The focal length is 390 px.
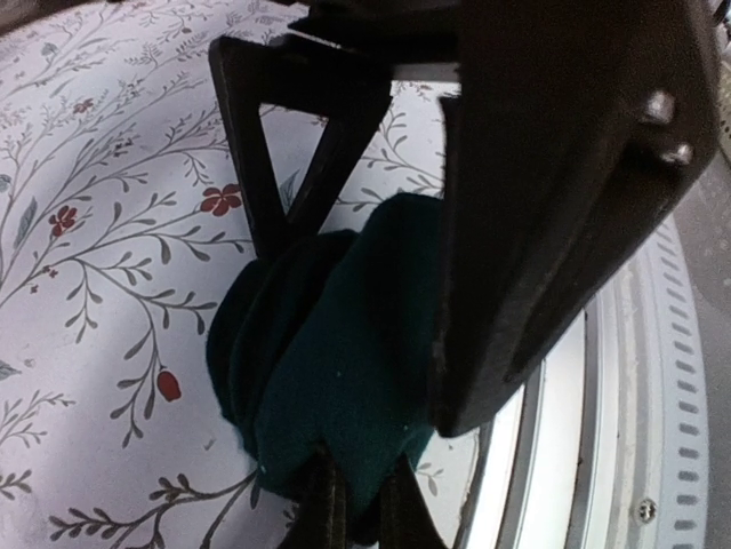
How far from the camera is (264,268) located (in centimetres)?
12.8

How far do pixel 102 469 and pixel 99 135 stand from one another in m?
0.16

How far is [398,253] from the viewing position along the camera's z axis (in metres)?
0.10

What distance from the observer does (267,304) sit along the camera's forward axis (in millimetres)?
114

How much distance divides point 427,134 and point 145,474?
196mm

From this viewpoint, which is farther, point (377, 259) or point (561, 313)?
point (377, 259)

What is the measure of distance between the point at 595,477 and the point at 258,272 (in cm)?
14.5

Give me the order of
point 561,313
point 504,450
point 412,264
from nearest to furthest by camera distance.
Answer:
point 561,313, point 412,264, point 504,450

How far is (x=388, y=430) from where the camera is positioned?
0.08m

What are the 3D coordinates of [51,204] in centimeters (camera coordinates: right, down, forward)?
(-13.9, -2.9, 13.5)

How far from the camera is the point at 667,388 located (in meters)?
0.14

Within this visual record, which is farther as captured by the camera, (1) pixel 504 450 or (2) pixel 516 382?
(1) pixel 504 450

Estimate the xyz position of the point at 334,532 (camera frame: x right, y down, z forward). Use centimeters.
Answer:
(-0.5, 5.1, 6.3)

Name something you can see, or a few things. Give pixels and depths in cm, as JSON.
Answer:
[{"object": "rolled socks", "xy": [343, 343], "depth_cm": 8.8}]

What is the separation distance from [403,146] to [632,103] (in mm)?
167

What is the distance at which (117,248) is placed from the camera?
0.13 m

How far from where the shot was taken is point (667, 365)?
14.3 centimetres

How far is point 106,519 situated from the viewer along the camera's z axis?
83 millimetres
